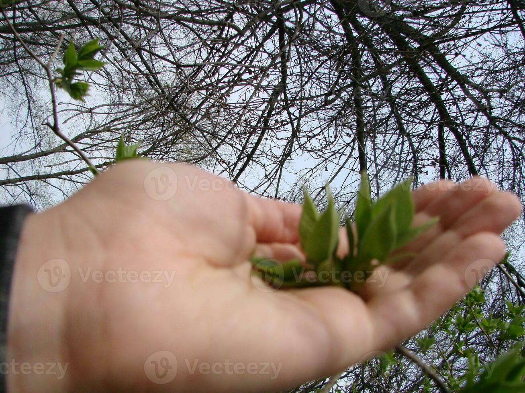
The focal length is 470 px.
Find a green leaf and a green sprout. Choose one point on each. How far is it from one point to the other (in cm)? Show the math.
Green leaf: at (323, 235), depth ≈ 17.3 cm
Green sprout: at (362, 241), depth ≈ 18.0 cm
Difference in the image plane ≈ 1.6 cm
Depth difference = 18.0 − 17.3 = 0.7 cm
Distance = √(difference in the image plane² + depth difference²) = √(1.6² + 0.7²) = 1.7 cm
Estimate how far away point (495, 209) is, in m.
0.197
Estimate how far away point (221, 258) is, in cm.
20.4
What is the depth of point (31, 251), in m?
0.180
